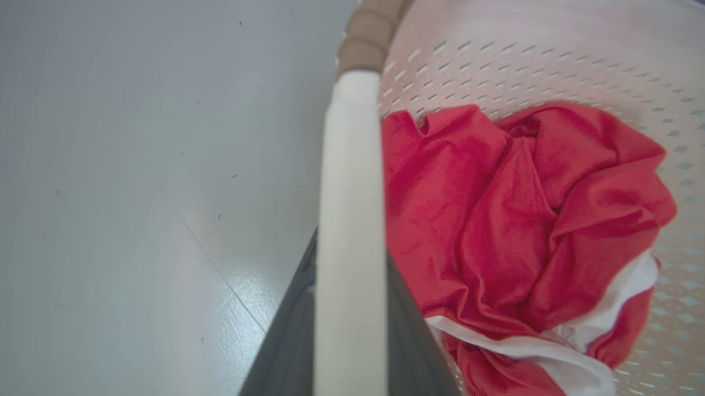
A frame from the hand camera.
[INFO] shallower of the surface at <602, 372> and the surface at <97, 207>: surface at <602, 372>
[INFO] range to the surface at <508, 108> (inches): 6.9
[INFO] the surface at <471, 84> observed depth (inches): 6.1
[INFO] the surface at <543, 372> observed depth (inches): 5.3
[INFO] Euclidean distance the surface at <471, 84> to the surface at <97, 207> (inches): 10.0
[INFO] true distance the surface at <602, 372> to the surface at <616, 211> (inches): 3.4
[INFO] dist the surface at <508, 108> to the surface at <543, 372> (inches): 6.1
